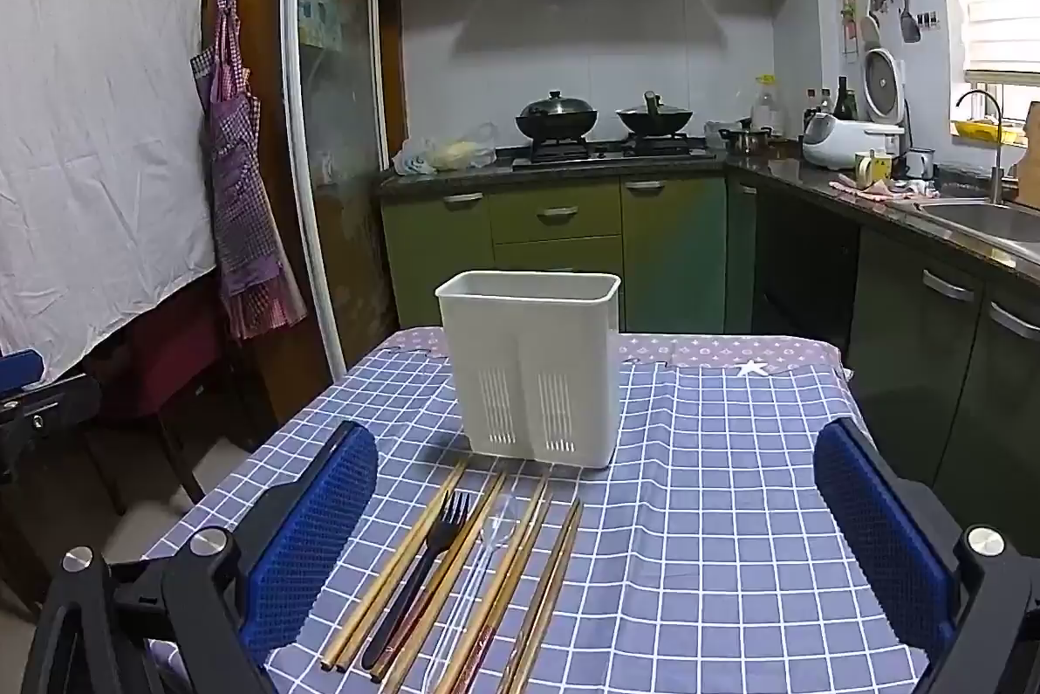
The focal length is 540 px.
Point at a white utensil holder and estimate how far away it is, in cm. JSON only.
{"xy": [532, 368], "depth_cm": 42.2}
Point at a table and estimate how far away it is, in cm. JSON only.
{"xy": [724, 534], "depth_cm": 35.8}
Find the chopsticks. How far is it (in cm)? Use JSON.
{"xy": [396, 573], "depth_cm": 32.9}
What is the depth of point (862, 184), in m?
1.172
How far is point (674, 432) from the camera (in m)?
0.493
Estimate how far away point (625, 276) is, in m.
2.016
